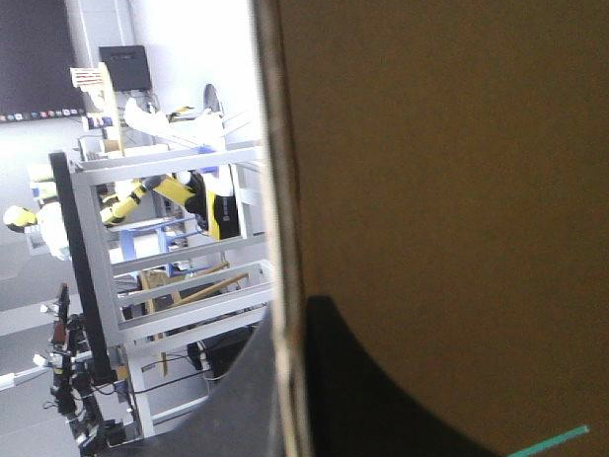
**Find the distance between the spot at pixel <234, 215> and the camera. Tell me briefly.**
The distance from the camera to the spot at pixel <234, 215> is 318.6 centimeters.

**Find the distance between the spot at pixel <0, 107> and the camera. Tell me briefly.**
The distance from the camera to the spot at pixel <0, 107> is 386.5 centimeters.

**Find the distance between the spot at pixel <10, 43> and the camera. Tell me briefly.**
The distance from the camera to the spot at pixel <10, 43> is 381.8 centimeters.

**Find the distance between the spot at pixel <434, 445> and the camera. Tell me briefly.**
The distance from the camera to the spot at pixel <434, 445> is 6.2 centimeters.

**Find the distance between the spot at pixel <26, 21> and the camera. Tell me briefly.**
The distance from the camera to the spot at pixel <26, 21> is 384.2 centimeters.

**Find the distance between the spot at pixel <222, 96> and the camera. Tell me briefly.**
The distance from the camera to the spot at pixel <222, 96> is 302.1 centimeters.

